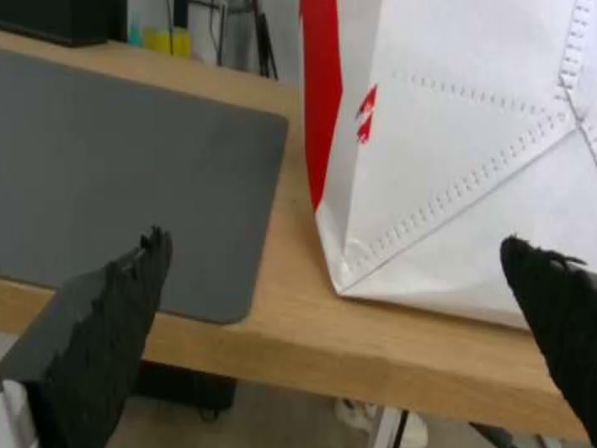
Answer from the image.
the point at <472, 392> camera range:
8 inches
the point at <183, 215> depth (from camera):
11 inches
the point at <189, 258> range from camera:
9 inches
spatial distance the point at <262, 34> to the point at <472, 392>:
103 inches
estimated depth of the point at <266, 347>:
8 inches
